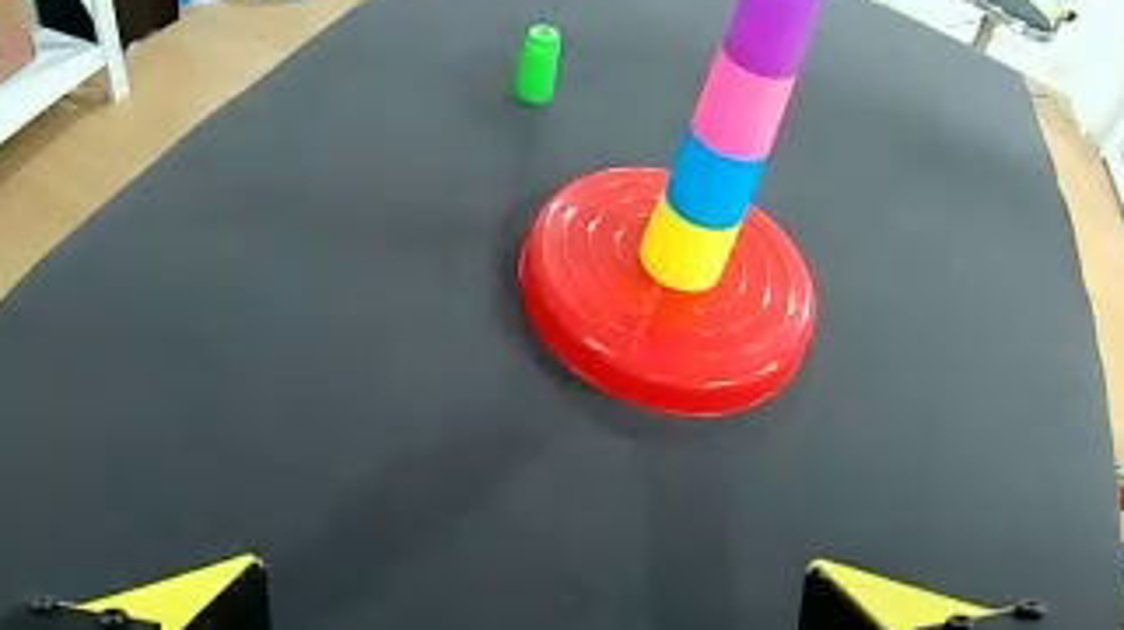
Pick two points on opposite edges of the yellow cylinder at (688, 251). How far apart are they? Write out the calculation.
Real span ≈ 4.6 cm
Opposite edges: (644, 235), (727, 265)
Span in the image = √((727 - 644)² + (265 - 235)²) = 88 px
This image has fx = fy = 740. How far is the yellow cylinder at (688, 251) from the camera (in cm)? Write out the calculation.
Depth = focal length · real span / span in the image = 740 · 4.6 / 88 = 38.7 cm
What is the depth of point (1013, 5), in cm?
166.7
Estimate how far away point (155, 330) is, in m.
0.355
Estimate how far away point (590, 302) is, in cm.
38.1
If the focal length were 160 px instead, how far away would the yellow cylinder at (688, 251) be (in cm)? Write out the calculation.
Depth = focal length · real span / span in the image = 160 · 4.6 / 88 = 8.4 cm
